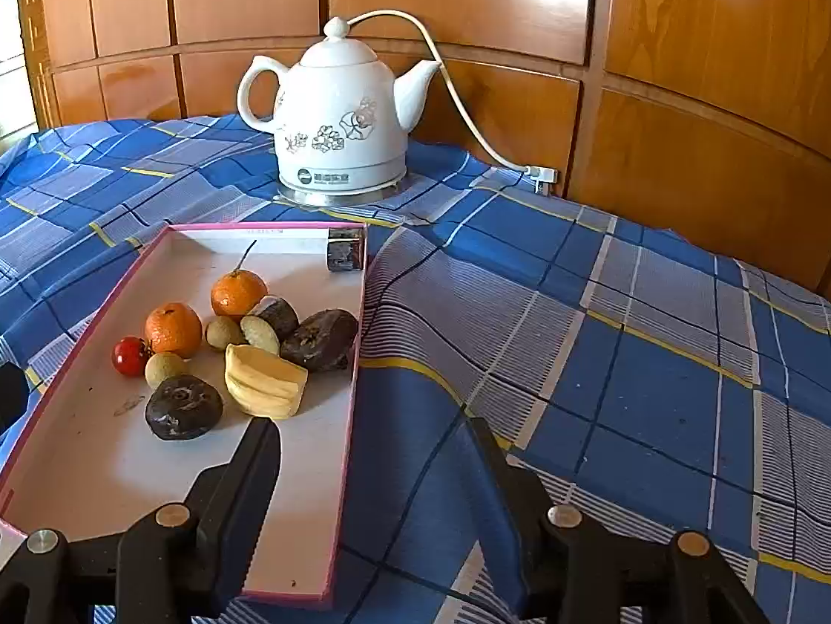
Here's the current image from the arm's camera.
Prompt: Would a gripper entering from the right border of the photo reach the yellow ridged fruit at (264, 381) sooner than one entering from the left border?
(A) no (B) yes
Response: (A)

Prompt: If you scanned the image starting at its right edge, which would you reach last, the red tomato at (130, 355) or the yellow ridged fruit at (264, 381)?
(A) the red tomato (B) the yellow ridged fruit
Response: (A)

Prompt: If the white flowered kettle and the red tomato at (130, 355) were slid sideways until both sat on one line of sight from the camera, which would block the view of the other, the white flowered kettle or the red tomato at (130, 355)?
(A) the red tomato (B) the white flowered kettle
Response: (A)

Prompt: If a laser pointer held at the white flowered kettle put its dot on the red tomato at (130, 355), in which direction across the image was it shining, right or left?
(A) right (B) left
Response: (B)

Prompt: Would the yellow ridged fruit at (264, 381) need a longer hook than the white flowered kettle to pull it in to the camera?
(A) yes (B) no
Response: (B)

